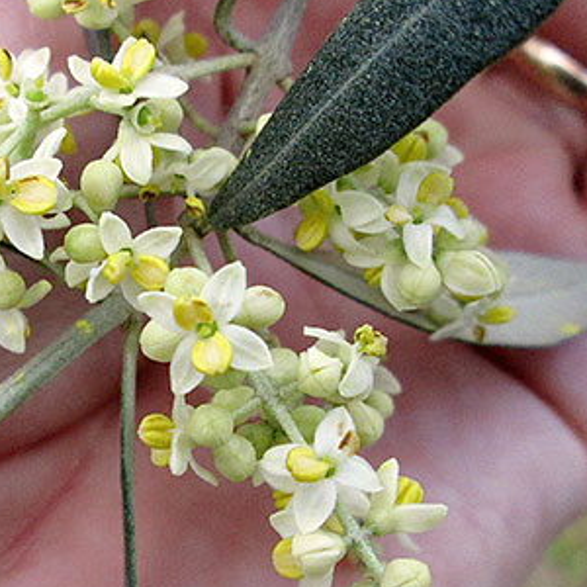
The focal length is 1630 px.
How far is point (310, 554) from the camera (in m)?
0.12
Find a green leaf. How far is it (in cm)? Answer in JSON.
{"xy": [527, 292], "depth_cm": 16.1}
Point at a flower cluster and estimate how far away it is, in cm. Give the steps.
Pixel: (411, 235)
Opposite edges: (351, 173), (497, 323)
Size in pixels = sqrt((497 - 351)^2 + (323 - 173)^2) = 209 px
Physical size: about 1.7 cm
Distance from the camera = focal length * physical size / size in pixels = 1630 * 1.7 / 209 = 13.3 cm
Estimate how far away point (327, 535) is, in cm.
11.7
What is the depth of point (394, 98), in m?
0.12
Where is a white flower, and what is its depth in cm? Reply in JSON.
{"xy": [208, 329], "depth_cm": 11.8}
